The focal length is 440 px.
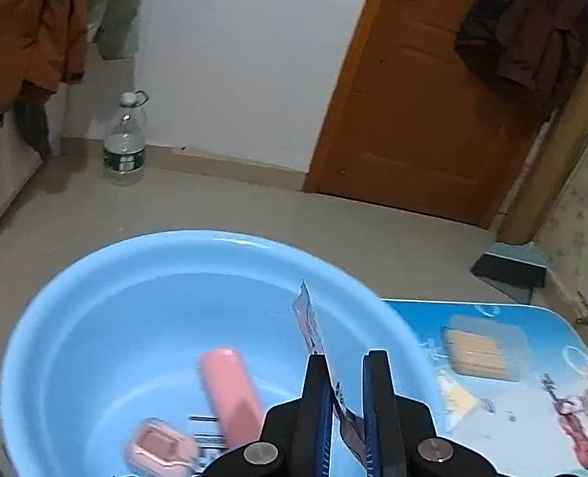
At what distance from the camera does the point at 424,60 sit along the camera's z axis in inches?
57.10

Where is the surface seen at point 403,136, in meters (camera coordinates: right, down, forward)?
(0.417, -0.398, 1.634)

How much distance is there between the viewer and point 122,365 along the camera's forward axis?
29.6 cm

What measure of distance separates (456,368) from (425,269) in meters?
1.175

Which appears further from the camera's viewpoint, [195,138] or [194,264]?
[195,138]

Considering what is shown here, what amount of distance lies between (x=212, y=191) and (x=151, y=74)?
0.489m

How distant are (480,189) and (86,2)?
165.9cm

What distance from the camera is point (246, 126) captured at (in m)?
1.586

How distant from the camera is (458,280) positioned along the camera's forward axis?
5.014ft

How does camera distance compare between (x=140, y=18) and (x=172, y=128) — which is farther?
(x=172, y=128)

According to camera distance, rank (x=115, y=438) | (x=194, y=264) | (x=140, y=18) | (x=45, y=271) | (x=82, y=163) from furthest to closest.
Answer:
(x=82, y=163), (x=140, y=18), (x=45, y=271), (x=194, y=264), (x=115, y=438)

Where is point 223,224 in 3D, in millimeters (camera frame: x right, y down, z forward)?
(-234, -48, 1447)

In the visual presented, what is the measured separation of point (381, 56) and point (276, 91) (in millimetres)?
392

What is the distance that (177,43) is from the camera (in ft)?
4.499

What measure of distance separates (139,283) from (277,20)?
4.276ft

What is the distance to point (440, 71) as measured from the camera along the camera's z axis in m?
1.473

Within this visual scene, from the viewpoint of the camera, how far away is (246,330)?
34.3 centimetres

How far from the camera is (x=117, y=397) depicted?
0.288 metres

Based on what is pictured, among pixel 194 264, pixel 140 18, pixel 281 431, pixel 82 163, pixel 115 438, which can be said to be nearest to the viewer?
pixel 281 431

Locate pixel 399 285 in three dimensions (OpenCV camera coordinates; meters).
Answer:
(0.348, 0.156, 1.424)

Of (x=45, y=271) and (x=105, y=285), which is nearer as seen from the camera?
(x=105, y=285)

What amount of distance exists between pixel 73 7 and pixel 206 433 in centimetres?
93.9

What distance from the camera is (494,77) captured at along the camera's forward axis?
1413mm
